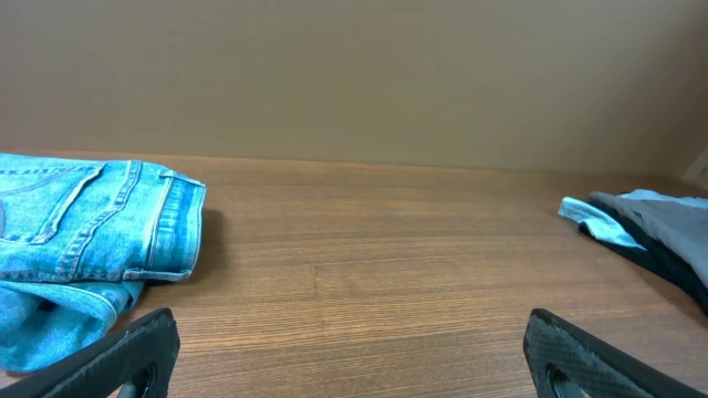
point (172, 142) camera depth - 56.3 cm
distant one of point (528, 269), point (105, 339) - point (528, 269)
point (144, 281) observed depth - 31.0 cm
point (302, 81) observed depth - 56.0 cm
